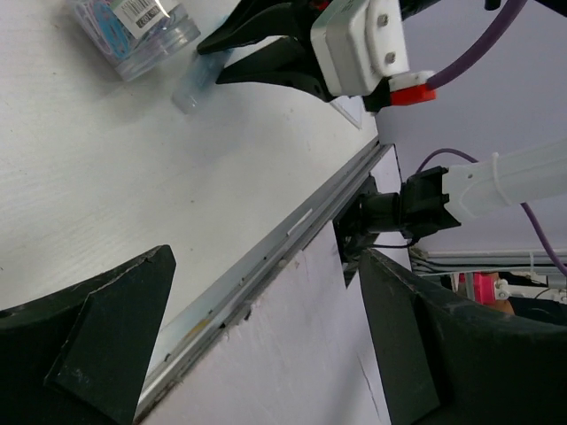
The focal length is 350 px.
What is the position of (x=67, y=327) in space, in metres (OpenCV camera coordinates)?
(-0.048, 0.025, 0.079)

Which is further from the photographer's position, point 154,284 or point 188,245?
point 188,245

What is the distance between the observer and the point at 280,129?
1.296 ft

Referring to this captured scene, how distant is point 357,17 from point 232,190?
18.7cm

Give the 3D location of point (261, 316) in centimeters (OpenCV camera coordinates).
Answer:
(-1.4, 9.7, 33.5)

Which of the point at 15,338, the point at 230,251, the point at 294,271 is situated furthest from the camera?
the point at 294,271

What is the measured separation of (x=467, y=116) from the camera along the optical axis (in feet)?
2.270

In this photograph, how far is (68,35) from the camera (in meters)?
0.204

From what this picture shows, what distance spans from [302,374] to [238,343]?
0.126m

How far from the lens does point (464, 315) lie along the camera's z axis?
2.92 inches

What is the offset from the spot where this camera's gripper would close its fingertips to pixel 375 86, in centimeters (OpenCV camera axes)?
(5.6, -8.4, 3.0)

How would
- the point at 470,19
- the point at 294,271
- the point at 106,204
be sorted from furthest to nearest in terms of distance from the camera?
the point at 470,19, the point at 294,271, the point at 106,204

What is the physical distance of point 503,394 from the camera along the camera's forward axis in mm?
57

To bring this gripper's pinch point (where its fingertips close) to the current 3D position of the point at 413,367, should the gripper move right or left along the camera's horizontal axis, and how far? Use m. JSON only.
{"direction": "right", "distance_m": 0.041}

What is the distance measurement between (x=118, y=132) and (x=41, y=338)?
0.185 m

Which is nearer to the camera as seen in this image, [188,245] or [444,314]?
[444,314]

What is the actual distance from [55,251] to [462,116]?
74.2 centimetres

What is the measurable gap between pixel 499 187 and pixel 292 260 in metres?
0.262

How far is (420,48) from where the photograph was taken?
2.211 ft

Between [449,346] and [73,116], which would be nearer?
[449,346]

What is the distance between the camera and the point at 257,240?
34.4 cm

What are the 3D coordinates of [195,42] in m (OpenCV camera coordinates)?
(-0.069, -0.146, 0.290)

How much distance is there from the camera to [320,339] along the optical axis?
0.434m

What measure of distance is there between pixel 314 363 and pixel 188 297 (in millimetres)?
223

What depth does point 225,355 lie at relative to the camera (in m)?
0.291

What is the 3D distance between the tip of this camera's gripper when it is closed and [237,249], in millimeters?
172

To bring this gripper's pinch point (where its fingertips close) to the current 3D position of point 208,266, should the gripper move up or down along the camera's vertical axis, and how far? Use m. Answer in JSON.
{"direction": "down", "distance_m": 0.025}
